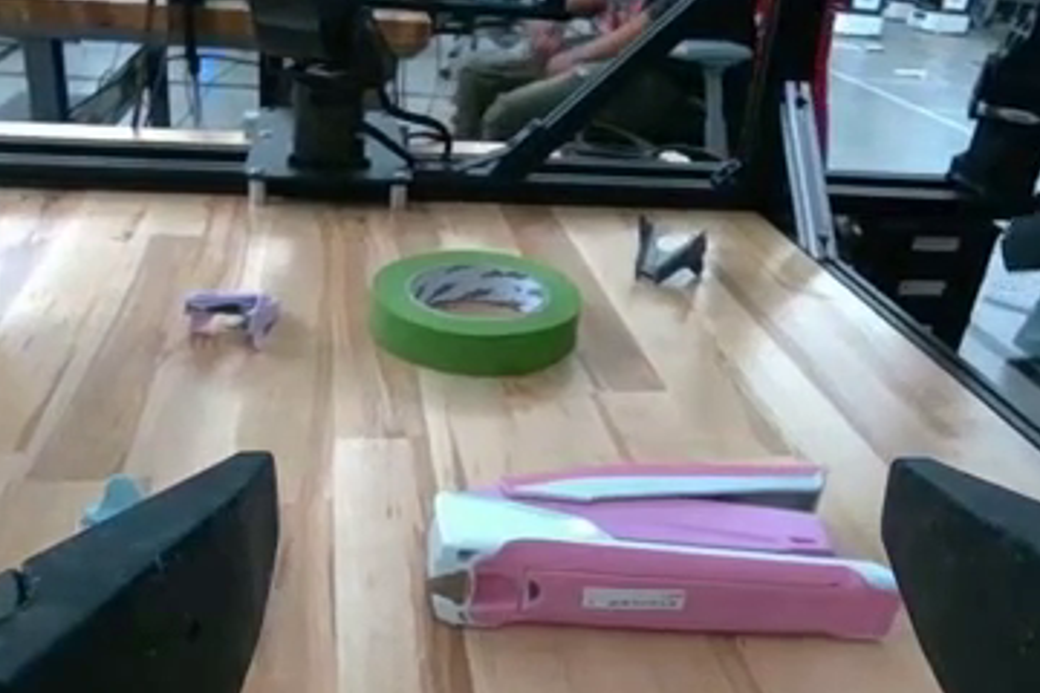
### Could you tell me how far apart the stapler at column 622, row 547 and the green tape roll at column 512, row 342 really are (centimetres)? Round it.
About 19 cm.

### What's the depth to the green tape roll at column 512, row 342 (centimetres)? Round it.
About 51 cm.

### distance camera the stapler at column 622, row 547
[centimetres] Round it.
About 33 cm.

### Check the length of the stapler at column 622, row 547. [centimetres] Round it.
About 15 cm.

